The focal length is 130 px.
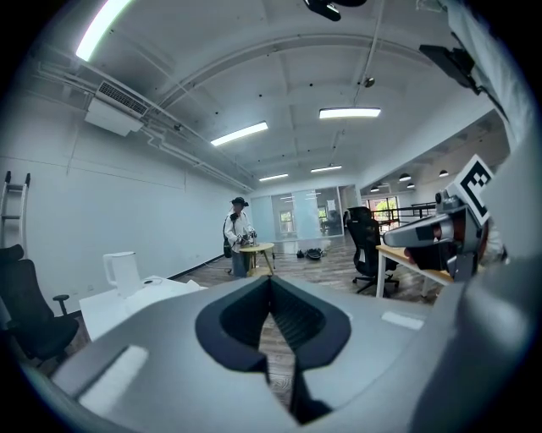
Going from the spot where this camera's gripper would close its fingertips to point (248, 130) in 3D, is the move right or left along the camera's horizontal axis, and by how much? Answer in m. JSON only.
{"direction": "left", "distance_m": 0.361}

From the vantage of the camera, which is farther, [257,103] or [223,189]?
[223,189]

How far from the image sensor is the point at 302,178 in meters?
5.05

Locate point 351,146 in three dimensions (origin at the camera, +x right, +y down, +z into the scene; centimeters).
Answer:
(301.2, -259.3, 390.8)

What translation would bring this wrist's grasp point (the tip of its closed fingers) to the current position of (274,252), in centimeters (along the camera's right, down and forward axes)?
(17.0, 107.9, 386.6)

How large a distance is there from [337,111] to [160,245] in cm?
389.1

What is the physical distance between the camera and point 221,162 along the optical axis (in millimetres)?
3859

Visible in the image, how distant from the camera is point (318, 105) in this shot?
2184 millimetres

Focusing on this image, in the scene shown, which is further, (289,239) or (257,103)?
(289,239)

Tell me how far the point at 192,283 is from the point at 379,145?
5385 mm

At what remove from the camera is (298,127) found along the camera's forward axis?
2977 millimetres

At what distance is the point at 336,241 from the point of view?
4366 millimetres

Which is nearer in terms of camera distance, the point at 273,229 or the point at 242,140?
the point at 242,140

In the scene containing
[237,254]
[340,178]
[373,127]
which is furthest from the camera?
[340,178]

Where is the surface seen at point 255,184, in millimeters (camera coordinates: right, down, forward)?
(-599, -1394, 5434)

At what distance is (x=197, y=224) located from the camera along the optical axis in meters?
3.05

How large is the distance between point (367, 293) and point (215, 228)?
3.85 m

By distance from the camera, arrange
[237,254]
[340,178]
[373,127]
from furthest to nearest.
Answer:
[340,178], [373,127], [237,254]

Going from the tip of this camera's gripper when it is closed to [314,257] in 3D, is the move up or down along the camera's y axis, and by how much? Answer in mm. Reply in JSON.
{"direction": "down", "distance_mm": 903}

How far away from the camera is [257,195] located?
5.41 meters

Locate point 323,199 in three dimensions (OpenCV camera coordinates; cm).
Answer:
(219.2, -71.2, 487.8)

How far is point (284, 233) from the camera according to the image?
5.18 metres

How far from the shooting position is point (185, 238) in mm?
2639

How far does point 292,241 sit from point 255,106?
4.58 m

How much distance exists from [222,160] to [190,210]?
1.99 meters

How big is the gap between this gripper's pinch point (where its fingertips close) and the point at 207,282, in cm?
254.3

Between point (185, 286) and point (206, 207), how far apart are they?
3155 millimetres
